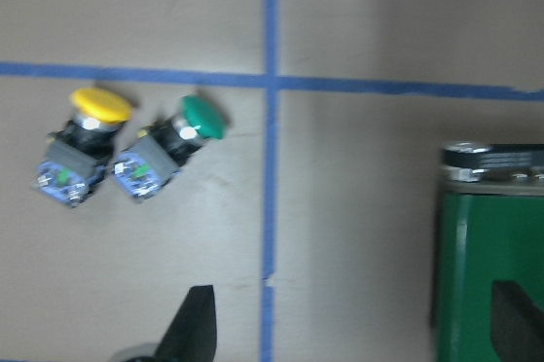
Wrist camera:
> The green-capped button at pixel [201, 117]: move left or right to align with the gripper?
right
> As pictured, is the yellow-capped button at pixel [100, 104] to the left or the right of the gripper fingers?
left
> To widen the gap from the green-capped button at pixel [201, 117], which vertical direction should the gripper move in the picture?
down
